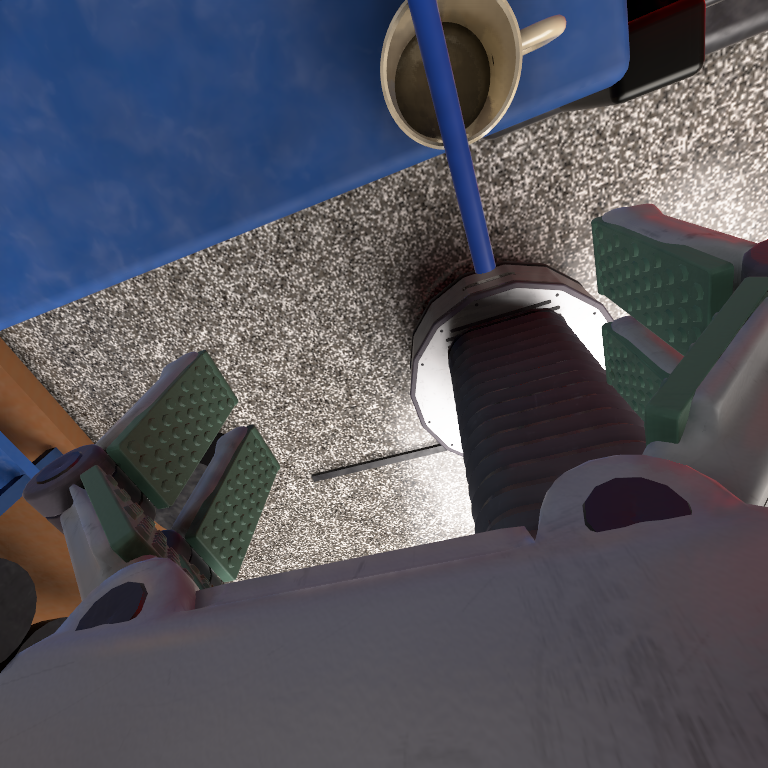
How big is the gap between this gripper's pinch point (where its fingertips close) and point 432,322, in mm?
1014

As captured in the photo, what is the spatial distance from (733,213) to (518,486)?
112.5 centimetres

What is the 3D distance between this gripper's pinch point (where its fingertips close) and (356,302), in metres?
1.246

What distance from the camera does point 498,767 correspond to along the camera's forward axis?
0.024m

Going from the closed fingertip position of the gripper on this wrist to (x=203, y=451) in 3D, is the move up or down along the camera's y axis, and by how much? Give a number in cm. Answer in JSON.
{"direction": "down", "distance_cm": 2.5}

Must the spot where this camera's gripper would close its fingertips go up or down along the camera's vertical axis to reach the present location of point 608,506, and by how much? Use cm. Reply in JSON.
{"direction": "down", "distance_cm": 1.7}

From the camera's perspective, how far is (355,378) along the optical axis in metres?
1.489

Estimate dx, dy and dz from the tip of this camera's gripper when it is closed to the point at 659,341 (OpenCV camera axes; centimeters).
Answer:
(6.1, -0.4, -2.6)

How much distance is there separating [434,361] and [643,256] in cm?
106.5

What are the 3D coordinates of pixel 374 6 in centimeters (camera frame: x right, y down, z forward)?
(-0.7, -29.5, 32.7)

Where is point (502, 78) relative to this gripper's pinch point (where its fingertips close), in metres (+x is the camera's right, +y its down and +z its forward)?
(0.078, -0.213, 0.171)

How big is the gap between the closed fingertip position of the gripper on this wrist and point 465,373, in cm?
82.1

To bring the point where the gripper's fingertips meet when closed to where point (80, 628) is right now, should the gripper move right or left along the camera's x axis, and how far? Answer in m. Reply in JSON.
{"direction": "left", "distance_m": 0.041}

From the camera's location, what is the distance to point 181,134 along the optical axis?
14.97 inches

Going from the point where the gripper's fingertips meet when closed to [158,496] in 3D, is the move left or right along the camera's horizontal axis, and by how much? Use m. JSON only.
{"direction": "left", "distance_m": 0.060}

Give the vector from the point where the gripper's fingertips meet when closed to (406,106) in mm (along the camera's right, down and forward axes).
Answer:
(12, -229, 225)

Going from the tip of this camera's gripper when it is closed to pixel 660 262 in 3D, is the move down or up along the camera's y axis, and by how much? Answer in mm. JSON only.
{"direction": "up", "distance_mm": 17}

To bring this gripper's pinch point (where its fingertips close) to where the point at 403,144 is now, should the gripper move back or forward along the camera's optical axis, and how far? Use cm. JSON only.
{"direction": "forward", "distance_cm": 24.5}

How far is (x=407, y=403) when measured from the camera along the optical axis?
60.26 inches

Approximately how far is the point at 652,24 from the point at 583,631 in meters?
0.514
